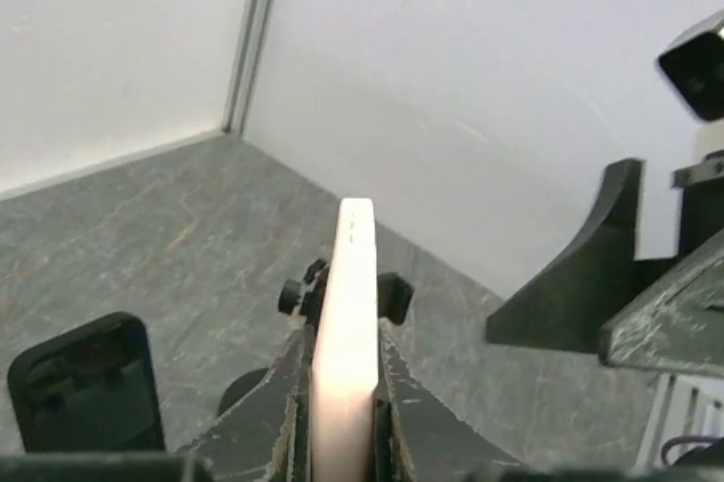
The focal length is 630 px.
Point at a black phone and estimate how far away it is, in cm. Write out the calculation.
Pixel: (80, 386)
Edges: (14, 402), (154, 378)
Size in the image = √((154 − 14)² + (402 − 378)²) = 142 px
True size ≈ 7.5 cm
Distance from the camera = focal length × true size ÷ size in the image = 630 × 7.5 ÷ 142 = 33.3 cm
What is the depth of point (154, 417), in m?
0.363
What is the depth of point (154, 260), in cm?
68.5
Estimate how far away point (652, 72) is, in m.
0.686
